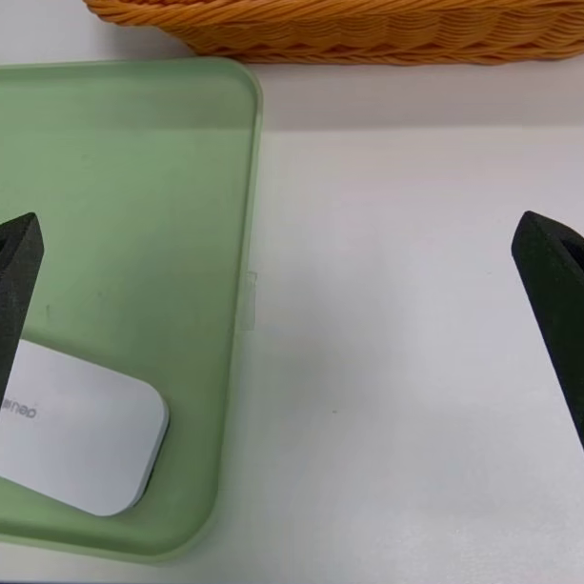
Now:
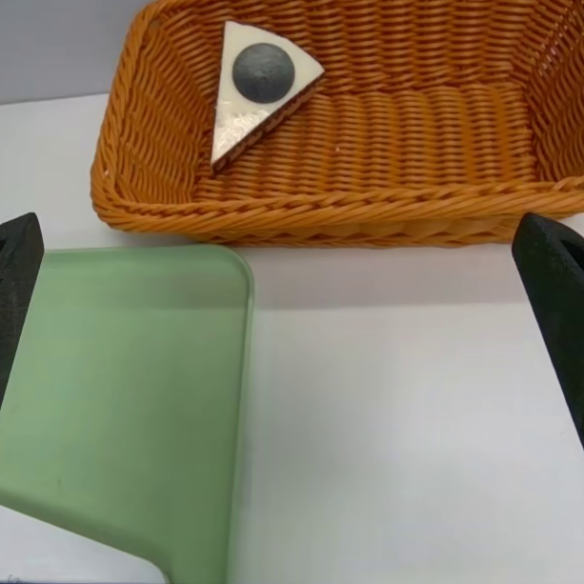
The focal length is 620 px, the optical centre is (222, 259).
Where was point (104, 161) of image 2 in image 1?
out of view
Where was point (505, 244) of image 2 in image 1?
[549, 63]
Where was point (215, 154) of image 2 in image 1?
out of view
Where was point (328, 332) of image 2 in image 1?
[343, 155]
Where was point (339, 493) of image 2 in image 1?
[350, 320]
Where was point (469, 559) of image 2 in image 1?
[484, 385]
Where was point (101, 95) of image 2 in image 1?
out of view
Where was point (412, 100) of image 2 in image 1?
out of view
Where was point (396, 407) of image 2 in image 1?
[415, 233]
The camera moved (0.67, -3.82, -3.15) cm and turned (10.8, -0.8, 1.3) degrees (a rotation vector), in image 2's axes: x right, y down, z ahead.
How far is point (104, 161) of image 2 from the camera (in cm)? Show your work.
In image 1: out of view, so can't triangulate
Estimated depth: about 36.6 cm
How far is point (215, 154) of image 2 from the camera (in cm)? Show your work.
In image 1: out of view, so can't triangulate
Estimated depth: about 40.1 cm
